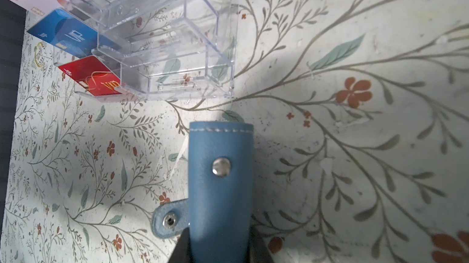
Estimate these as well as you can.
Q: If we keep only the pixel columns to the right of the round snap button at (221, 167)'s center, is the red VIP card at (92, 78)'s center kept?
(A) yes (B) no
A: B
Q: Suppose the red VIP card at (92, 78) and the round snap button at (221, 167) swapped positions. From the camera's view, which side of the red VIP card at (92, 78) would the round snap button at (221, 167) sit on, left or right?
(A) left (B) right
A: A
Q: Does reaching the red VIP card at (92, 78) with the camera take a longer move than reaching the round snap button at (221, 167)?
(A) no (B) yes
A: B
